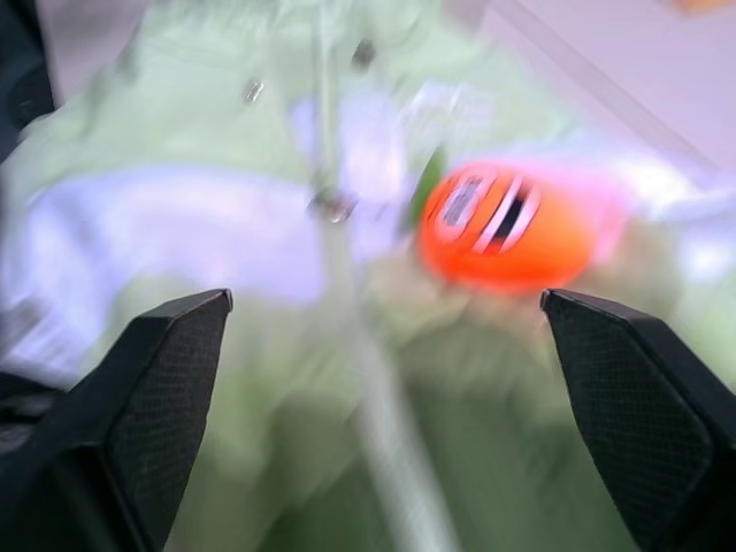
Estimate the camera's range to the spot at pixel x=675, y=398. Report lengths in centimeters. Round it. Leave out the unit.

6

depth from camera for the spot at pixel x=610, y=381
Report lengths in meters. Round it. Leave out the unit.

0.08

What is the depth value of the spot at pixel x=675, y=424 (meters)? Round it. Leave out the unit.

0.06

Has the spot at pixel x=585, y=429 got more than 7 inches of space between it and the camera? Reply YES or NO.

NO

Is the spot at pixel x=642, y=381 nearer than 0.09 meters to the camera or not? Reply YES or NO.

YES

